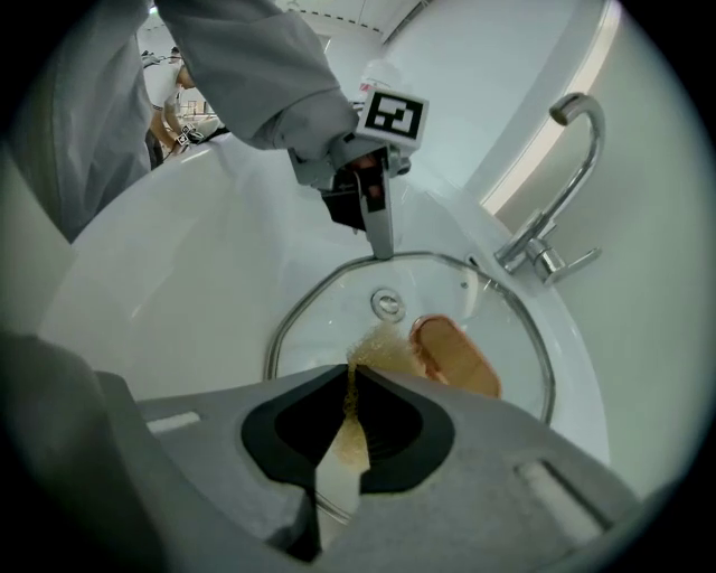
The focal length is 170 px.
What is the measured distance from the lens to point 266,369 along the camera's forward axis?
0.15m

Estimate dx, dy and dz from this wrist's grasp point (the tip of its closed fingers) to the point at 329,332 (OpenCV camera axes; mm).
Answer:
(-27, 13, 109)

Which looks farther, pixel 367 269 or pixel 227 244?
pixel 367 269

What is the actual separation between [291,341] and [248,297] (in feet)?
0.27

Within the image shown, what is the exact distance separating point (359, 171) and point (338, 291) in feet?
0.56

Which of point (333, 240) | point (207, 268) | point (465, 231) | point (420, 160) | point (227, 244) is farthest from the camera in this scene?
point (420, 160)

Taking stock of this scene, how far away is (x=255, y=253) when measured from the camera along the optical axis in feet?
0.78

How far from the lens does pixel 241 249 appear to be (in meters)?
0.23

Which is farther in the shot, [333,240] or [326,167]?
[333,240]

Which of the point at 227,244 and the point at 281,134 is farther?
the point at 227,244

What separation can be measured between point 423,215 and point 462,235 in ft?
0.38

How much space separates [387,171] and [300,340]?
214mm

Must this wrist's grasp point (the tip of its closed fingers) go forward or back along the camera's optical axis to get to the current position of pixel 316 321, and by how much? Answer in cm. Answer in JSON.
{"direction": "forward", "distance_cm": 11.1}

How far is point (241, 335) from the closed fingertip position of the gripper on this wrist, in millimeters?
137

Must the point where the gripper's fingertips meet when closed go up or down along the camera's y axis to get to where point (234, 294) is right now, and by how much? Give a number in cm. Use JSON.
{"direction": "up", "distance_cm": 3.7}

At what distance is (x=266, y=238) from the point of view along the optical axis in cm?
26.0

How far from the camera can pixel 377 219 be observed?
6.90 inches

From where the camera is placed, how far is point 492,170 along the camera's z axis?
12.87 inches

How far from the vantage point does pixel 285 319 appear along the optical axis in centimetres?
17.9

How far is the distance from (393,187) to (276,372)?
45.3cm

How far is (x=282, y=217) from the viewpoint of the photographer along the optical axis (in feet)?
0.98

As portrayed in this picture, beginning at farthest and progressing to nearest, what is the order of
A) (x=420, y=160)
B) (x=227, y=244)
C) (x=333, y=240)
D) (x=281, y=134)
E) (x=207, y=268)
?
1. (x=420, y=160)
2. (x=333, y=240)
3. (x=227, y=244)
4. (x=207, y=268)
5. (x=281, y=134)

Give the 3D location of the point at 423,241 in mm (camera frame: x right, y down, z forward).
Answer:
(144, -87, 335)

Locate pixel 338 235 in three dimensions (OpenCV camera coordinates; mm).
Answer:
(-34, -96, 339)

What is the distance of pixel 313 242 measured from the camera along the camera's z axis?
0.987 feet

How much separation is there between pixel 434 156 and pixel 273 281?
25.12 inches

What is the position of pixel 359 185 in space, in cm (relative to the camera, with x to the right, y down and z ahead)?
(0.5, -10.6, 16.9)
